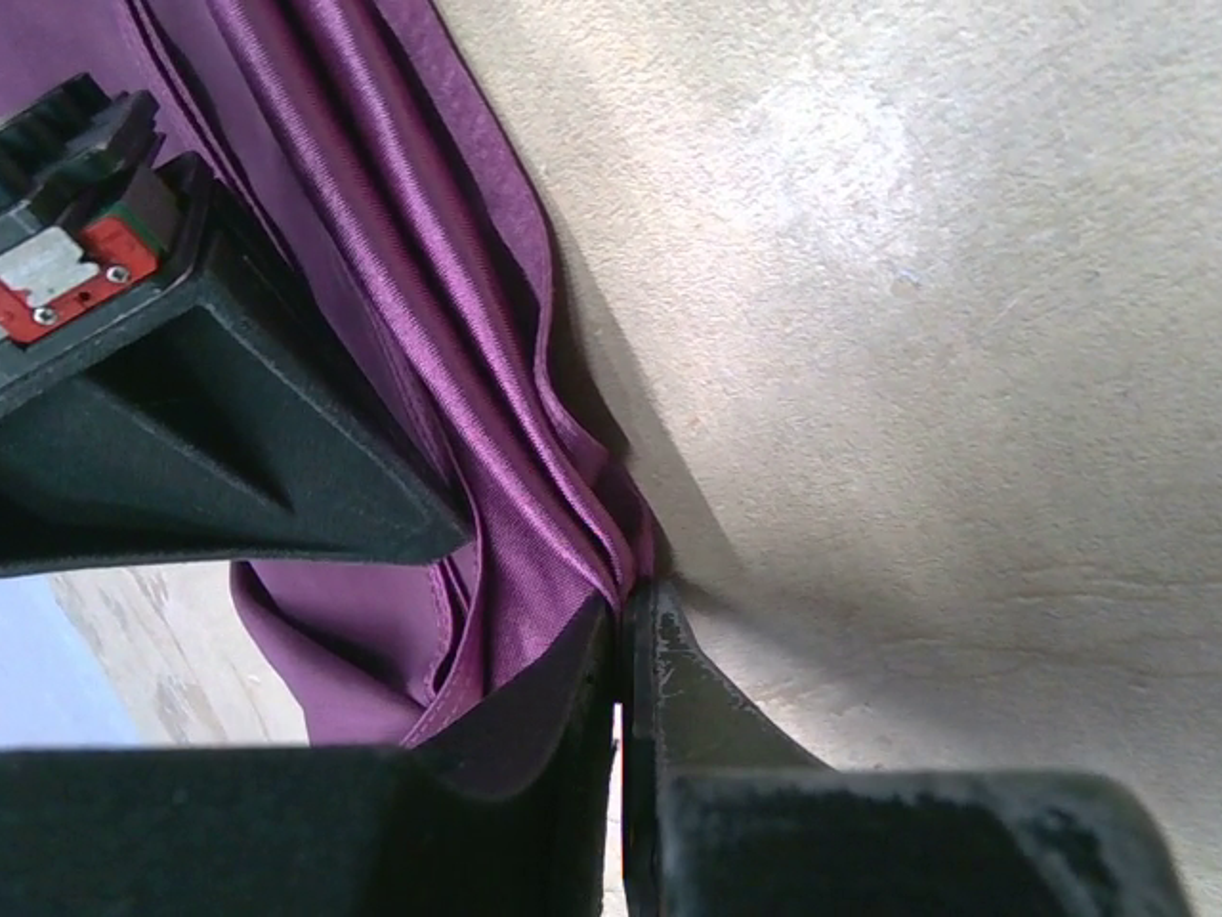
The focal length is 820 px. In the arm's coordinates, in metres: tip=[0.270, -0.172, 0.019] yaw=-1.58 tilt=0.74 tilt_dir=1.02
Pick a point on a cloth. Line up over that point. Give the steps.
Cloth: pixel (319, 94)
Where the gripper would land: (667, 581)
Error right in the image: about -0.072 m
Error up in the image: about 0.082 m
Image right, in the arm's axes = (cos(yaw), sin(yaw)) = (cos(-1.58), sin(-1.58)) = (-0.009, -1.000)
Image up, in the arm's axes = (-sin(yaw), cos(yaw)) = (1.000, -0.009)
Move = error right * image right + error up * image up = -0.072 * (-0.009, -1.000) + 0.082 * (1.000, -0.009) = (0.083, 0.071) m
Goal = tip + move = (0.270, -0.172) + (0.083, 0.071) = (0.353, -0.101) m
Distance to move = sqrt(0.083^2 + 0.071^2) = 0.109 m
Lined up to begin with (within 0.02 m)? 0.109 >= 0.02, so no
